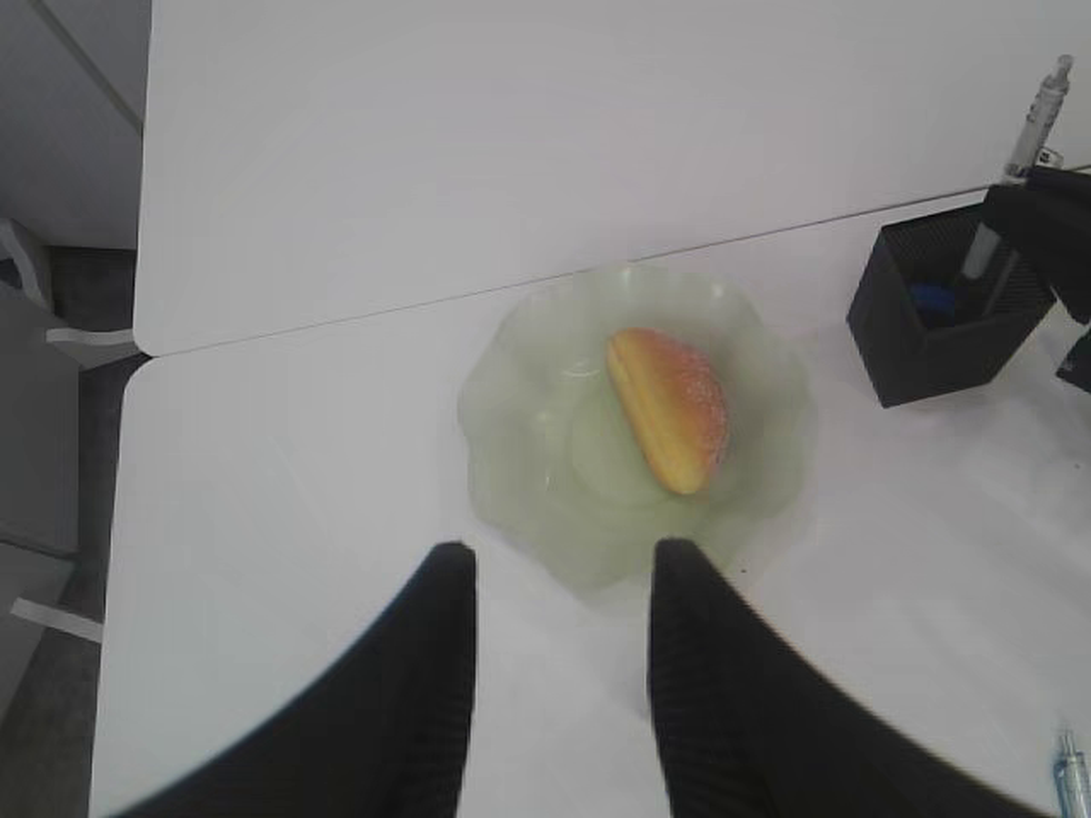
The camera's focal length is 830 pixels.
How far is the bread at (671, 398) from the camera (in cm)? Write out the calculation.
True size ≈ 10.7 cm
Opposite edges: (642, 329), (708, 482)
Size in the image = sqrt((708 - 642)^2 + (482 - 329)^2) = 167 px
Depth = focal length * true size / size in the image = 830 * 10.7 / 167 = 53.2 cm
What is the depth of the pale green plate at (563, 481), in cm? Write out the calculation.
True size ≈ 21.6 cm
Opposite edges: (469, 451), (806, 390)
Size in the image = sqrt((806 - 469)^2 + (451 - 390)^2) = 342 px
Depth = focal length * true size / size in the image = 830 * 21.6 / 342 = 52.4 cm
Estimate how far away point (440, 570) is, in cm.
10.6
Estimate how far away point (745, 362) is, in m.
0.55
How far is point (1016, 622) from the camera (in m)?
0.49
